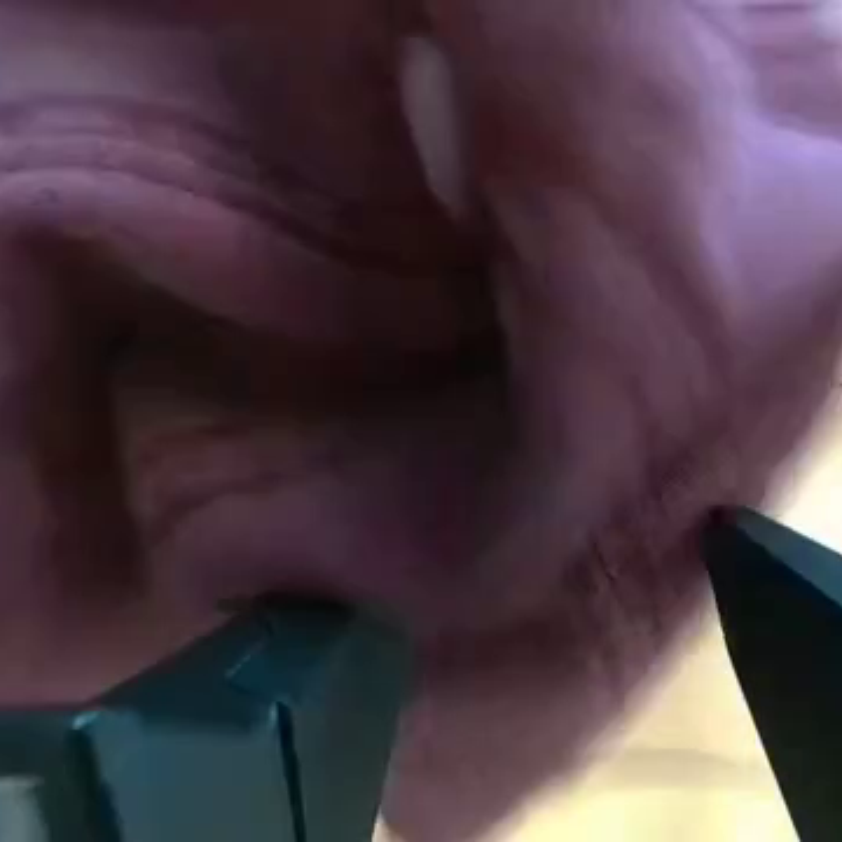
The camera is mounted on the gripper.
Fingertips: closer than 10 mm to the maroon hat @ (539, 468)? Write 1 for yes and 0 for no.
0
